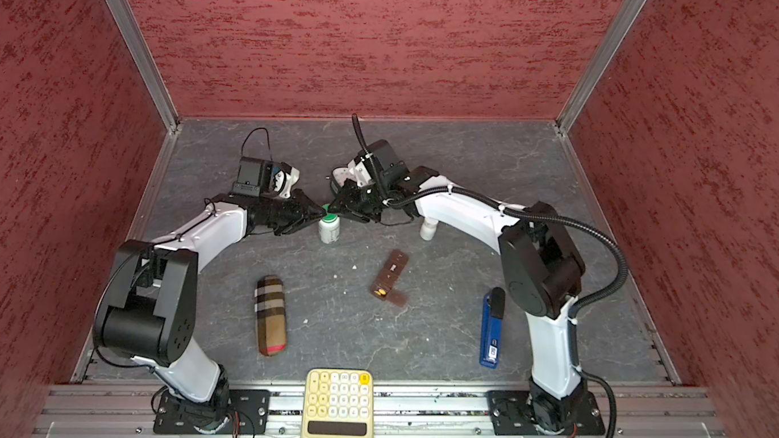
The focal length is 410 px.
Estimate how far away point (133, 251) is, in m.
0.487
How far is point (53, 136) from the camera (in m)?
0.783
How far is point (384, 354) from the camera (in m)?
0.830
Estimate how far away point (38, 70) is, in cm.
74.6
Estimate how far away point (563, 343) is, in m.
0.590
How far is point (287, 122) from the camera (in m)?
1.238
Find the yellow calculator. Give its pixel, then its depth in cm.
(338, 411), 74.0 cm
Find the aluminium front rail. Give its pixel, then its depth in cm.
(637, 414), 77.2 cm
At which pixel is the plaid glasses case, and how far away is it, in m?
(270, 290), 0.879 m
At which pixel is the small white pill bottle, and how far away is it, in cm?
(428, 228), 95.9 cm
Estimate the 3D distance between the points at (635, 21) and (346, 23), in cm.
68.6
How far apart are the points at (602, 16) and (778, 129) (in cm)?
47.2
